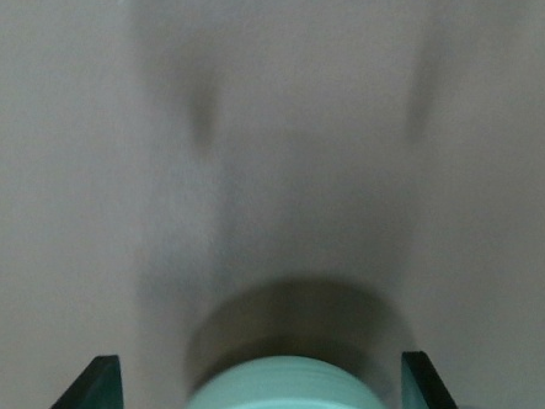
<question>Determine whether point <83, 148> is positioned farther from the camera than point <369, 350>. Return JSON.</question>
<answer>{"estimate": false}</answer>
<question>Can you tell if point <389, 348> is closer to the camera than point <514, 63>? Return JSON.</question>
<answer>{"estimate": false}</answer>
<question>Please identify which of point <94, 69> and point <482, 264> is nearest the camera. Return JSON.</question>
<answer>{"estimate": "point <94, 69>"}</answer>
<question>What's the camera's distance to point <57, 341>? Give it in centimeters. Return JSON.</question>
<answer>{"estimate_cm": 26.1}</answer>
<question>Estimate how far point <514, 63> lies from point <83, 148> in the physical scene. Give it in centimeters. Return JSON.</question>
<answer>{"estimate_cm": 19.3}</answer>
